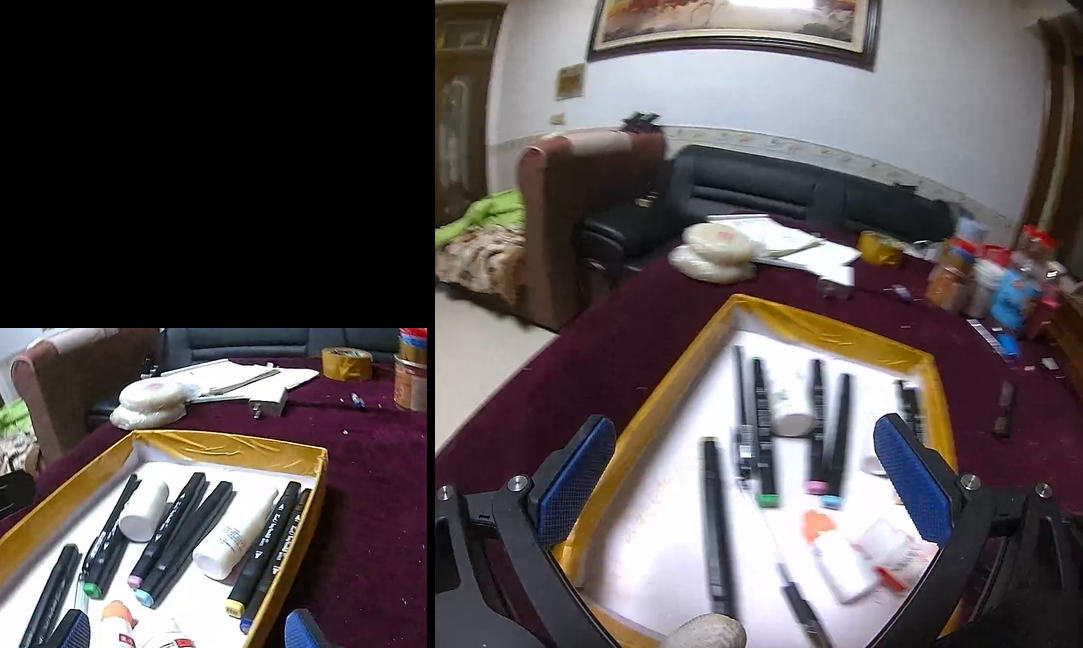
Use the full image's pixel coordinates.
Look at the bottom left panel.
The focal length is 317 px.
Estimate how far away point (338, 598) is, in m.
0.19
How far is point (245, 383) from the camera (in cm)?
53.9
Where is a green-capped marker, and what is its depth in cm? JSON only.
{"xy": [105, 545], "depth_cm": 26.2}
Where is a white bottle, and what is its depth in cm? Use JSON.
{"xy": [234, 540], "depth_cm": 22.1}
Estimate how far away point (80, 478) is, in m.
0.32
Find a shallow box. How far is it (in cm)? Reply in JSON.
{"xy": [305, 478], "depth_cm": 28.2}
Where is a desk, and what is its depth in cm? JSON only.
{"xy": [414, 596], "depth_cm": 17.7}
